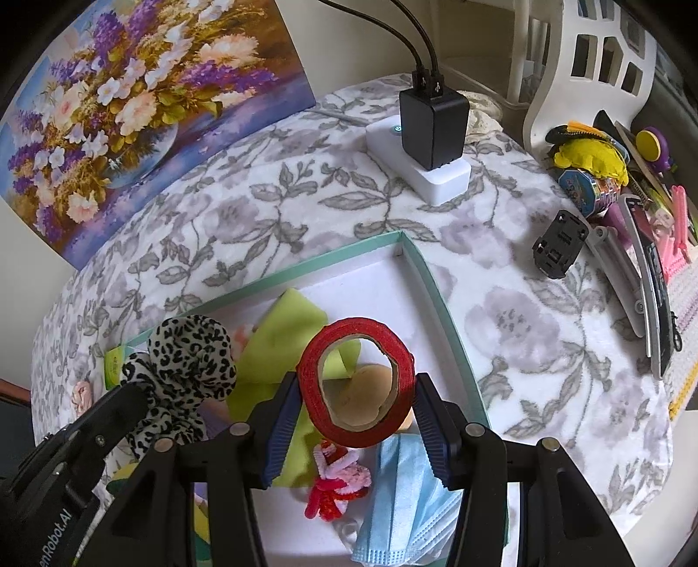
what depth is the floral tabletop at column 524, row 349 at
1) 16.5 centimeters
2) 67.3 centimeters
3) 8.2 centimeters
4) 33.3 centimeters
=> 1
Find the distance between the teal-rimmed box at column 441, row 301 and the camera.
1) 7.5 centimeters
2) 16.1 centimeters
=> 2
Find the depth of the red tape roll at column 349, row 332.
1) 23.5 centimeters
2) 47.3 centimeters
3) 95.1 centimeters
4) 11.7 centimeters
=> 4
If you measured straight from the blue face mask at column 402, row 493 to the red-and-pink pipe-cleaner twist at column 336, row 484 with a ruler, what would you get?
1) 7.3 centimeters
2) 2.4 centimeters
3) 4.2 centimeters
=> 3
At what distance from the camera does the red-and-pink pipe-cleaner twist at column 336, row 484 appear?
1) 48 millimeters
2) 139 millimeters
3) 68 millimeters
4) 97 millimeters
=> 2
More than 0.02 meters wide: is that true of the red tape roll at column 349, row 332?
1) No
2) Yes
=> 2
